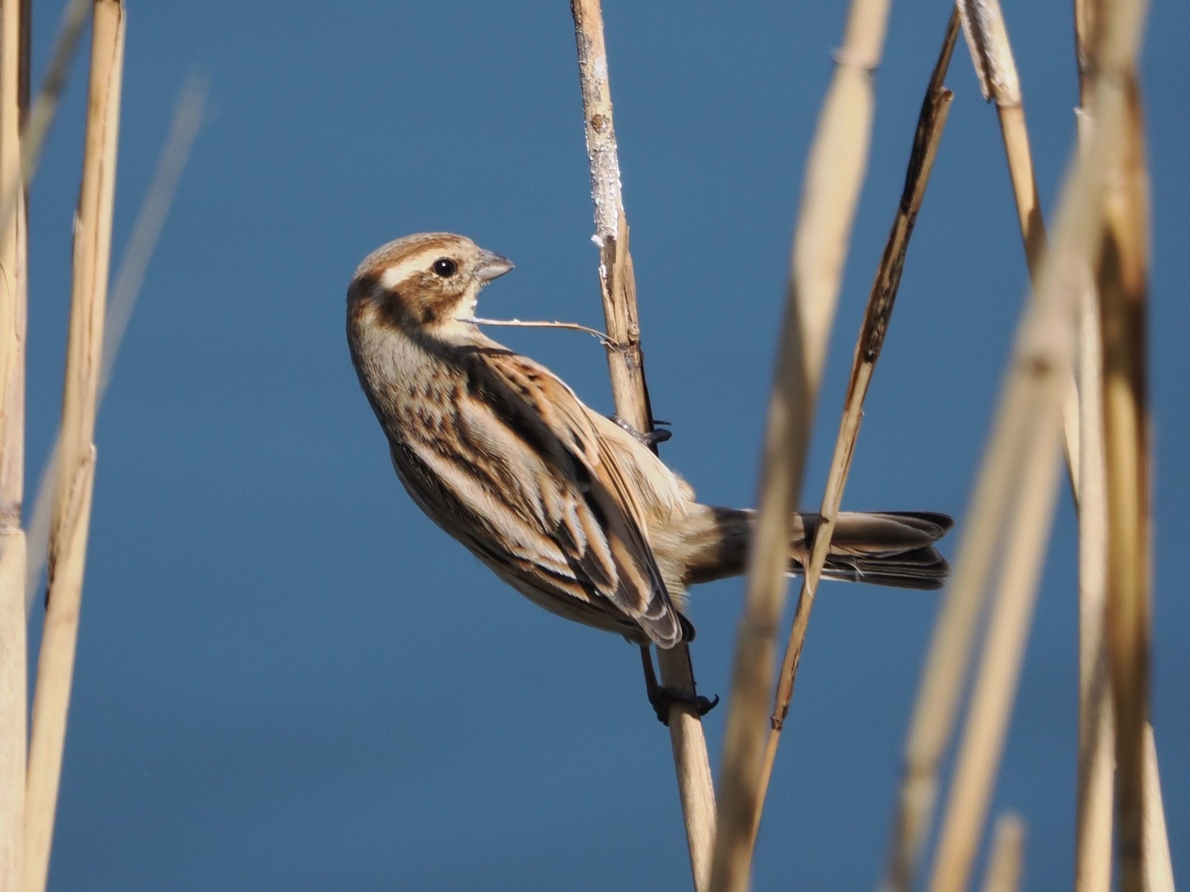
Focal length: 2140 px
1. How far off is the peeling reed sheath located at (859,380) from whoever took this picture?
Approximately 382 millimetres.
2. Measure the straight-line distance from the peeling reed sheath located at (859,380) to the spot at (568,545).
I get 132 millimetres.
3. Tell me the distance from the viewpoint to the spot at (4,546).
The spot at (4,546) sits about 349 millimetres away.
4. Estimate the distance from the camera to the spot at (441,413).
Looks like 528 millimetres.
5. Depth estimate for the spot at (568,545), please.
That's 498 millimetres.
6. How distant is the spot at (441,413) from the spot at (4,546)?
Somewhere around 190 millimetres.
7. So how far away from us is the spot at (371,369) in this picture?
It's roughly 540 millimetres from the lens.
